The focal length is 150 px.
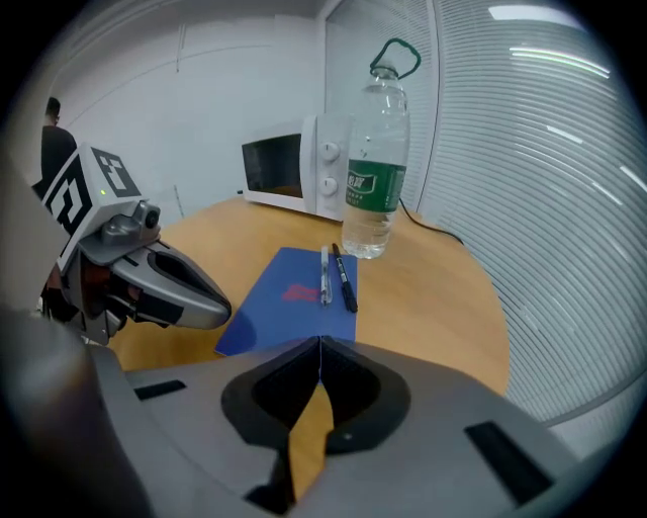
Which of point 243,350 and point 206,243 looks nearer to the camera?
point 243,350

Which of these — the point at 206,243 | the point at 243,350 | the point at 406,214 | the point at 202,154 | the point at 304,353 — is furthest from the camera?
the point at 202,154

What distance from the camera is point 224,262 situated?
10.16 inches

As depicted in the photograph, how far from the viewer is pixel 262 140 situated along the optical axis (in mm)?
353

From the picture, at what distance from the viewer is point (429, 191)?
1.698ft

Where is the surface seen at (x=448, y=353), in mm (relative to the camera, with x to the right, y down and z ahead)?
(147, 110, 134)

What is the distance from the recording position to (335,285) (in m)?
0.22

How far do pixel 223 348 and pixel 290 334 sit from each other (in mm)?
79

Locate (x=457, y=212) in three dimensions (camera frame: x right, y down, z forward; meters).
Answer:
(0.479, -0.171, 0.431)

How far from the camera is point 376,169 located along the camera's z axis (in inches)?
7.05

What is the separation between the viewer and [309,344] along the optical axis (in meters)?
0.10

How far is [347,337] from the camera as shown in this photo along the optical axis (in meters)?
0.16

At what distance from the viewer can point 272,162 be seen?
1.245 feet

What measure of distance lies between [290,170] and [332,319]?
14.64 inches

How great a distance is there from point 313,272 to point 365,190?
0.481 feet

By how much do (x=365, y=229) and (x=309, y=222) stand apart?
0.656ft

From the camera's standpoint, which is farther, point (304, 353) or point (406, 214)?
point (406, 214)

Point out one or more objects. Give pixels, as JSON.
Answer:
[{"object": "clear pen", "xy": [326, 272]}]
